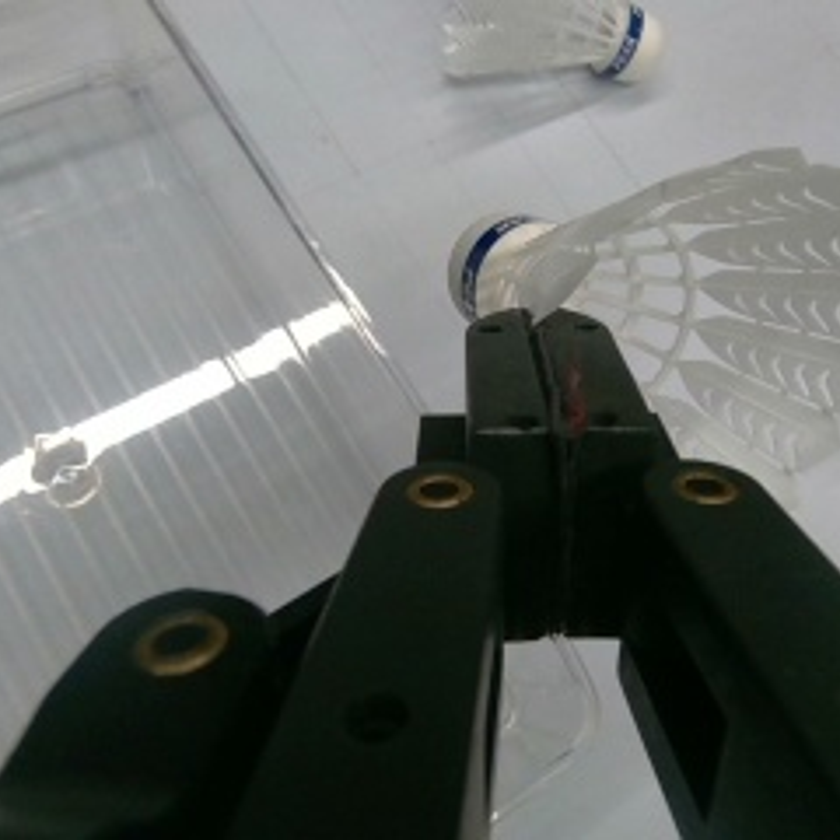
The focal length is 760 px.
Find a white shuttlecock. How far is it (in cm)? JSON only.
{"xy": [509, 36], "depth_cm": 28.9}
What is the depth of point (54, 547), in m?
0.213
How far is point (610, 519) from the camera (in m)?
0.089
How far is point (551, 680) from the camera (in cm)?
22.7
